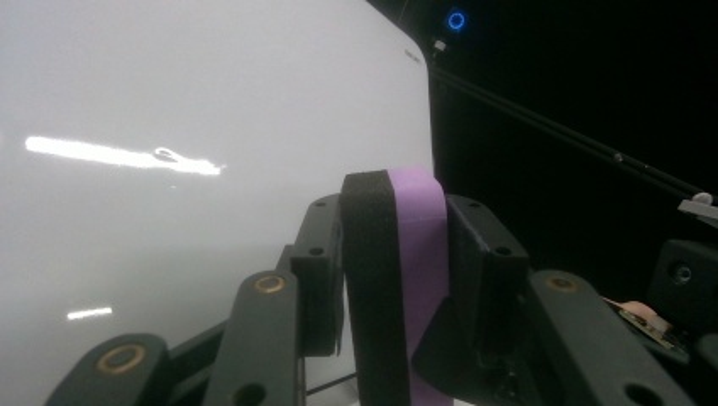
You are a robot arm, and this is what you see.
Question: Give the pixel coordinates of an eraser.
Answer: [420, 271]

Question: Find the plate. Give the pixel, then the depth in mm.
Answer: This image doesn't seem to have a plate in it.

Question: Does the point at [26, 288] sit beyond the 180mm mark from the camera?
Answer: No.

